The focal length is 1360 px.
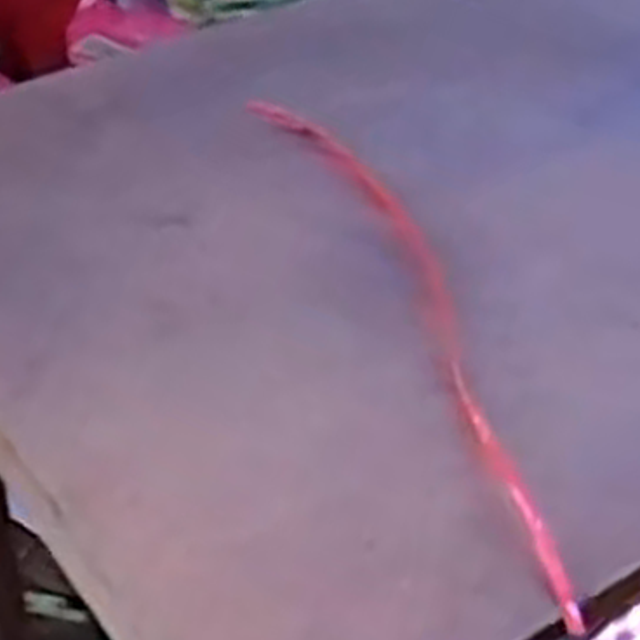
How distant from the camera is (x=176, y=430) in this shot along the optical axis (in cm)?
57.9

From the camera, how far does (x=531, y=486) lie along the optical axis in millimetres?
554

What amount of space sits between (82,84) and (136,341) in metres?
0.229

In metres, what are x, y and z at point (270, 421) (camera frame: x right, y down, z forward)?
(-0.020, 0.043, 0.584)

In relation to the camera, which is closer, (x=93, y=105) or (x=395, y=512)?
(x=395, y=512)

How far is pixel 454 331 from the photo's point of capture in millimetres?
629

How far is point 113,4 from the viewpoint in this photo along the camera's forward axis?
167.3cm

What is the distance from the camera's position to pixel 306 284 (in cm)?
66.0

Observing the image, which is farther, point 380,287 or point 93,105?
point 93,105

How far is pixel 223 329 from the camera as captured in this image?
2.099 feet

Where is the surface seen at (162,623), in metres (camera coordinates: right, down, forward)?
(-0.057, 0.111, 0.518)

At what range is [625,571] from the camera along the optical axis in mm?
523

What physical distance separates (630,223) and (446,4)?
27.5cm

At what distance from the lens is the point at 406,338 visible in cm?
62.4

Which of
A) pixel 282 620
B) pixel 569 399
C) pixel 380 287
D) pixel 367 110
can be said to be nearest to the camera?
pixel 282 620

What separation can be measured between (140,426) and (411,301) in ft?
0.468

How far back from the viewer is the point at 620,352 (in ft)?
2.028

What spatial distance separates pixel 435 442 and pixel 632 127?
28.2cm

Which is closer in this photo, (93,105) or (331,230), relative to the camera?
(331,230)

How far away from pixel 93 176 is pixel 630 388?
0.299m

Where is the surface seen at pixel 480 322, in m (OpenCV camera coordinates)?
(0.075, 0.001, 0.635)

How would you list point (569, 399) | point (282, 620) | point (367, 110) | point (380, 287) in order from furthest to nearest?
1. point (367, 110)
2. point (380, 287)
3. point (569, 399)
4. point (282, 620)

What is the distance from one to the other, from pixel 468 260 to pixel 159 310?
15.2 cm
